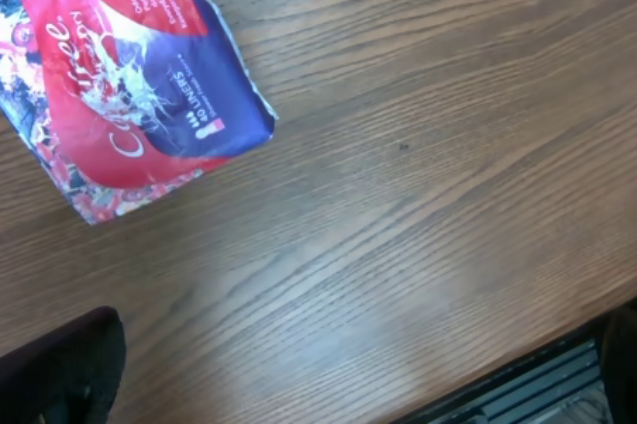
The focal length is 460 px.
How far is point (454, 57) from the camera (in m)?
0.34
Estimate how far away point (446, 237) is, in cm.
38.3
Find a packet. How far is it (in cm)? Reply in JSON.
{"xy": [97, 50], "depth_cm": 23.0}
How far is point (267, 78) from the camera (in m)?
0.31
